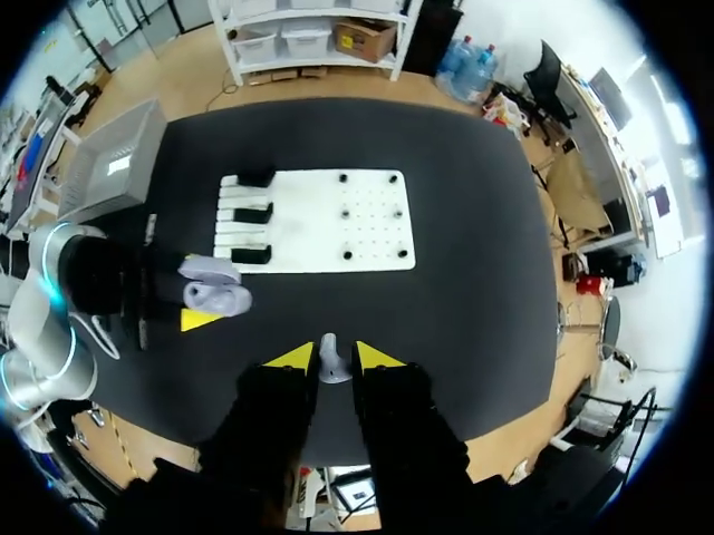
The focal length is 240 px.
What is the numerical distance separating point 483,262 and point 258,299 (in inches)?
14.42

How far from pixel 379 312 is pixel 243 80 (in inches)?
73.83

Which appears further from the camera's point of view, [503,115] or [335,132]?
[503,115]

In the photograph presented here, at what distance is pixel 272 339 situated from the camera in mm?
311

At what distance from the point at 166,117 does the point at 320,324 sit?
2014mm

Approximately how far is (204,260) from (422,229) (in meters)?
0.306

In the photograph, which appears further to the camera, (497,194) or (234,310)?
(497,194)

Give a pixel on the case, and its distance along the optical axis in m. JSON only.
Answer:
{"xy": [212, 294], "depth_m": 0.150}

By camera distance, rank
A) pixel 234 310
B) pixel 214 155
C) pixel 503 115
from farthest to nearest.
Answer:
pixel 503 115, pixel 214 155, pixel 234 310

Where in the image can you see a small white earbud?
(331, 352)

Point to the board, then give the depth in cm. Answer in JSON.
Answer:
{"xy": [312, 212], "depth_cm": 33.9}

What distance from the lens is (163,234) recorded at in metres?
0.323

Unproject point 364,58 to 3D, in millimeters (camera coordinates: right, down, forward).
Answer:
(141, -1359, 1152)

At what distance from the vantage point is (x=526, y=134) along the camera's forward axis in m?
1.313

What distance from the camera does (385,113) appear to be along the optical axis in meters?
0.388

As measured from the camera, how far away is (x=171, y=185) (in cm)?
33.8

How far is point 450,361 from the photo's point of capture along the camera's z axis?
1.059 feet

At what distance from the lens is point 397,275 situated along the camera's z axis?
338mm

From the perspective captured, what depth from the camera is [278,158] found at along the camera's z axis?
0.356 meters

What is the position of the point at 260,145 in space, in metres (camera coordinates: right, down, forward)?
(-0.144, -0.200, 0.359)
